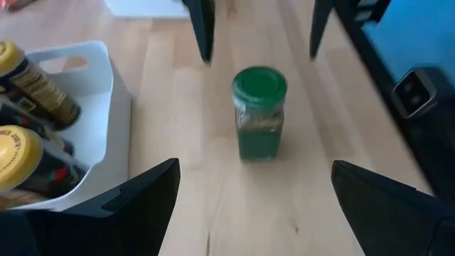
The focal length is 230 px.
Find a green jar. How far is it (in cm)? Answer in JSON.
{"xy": [259, 86], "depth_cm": 18.3}
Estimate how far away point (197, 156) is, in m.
0.278
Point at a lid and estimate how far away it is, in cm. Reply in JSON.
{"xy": [19, 144], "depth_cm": 16.5}
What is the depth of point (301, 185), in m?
0.249
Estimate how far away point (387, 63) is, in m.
0.325
